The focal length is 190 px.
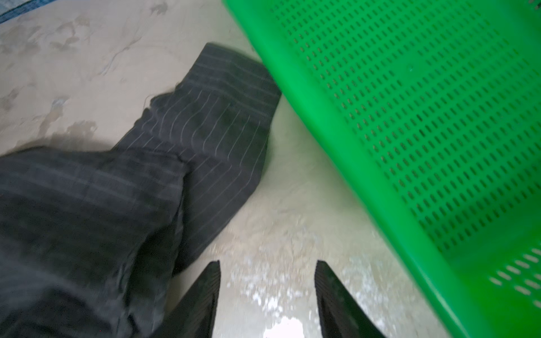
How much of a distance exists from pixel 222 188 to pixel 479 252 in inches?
8.71

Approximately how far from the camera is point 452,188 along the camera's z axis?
0.522 ft

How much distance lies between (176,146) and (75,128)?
0.427 feet

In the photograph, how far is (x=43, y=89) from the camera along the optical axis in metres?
0.232

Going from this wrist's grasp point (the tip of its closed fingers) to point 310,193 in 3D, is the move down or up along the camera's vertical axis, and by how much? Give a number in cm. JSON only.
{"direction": "up", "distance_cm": 2.7}

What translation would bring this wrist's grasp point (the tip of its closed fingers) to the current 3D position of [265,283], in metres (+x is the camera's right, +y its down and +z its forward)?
(-0.001, 0.048, 0.077)

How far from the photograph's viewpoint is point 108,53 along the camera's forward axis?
229 mm

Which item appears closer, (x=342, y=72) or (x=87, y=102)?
(x=342, y=72)

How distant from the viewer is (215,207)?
0.186m

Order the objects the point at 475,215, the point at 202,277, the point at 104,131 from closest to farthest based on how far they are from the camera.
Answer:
the point at 202,277
the point at 475,215
the point at 104,131

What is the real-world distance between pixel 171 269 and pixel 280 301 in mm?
97

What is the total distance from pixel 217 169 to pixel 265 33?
0.417 ft

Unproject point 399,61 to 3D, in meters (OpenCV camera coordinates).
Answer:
(0.124, -0.092, 0.178)

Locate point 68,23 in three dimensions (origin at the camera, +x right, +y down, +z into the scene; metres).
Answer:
(-0.256, -0.172, 0.243)

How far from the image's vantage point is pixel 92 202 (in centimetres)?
17.8

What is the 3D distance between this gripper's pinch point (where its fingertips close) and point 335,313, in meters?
0.037

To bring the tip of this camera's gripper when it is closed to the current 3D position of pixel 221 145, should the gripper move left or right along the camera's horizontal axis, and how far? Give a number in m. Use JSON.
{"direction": "left", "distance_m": 0.039}

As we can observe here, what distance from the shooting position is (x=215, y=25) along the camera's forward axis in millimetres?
218

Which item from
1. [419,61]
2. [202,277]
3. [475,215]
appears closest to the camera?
[202,277]

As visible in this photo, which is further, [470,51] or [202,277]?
[470,51]

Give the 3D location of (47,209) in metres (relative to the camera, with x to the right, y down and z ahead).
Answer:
(-0.193, 0.035, 0.167)

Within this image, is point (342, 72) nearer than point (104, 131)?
Yes

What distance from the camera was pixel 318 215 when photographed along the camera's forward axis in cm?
17.5

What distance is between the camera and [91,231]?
0.155 m

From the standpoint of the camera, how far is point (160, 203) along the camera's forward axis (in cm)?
17.8

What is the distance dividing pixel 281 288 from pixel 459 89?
230 mm

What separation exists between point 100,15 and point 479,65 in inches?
16.45
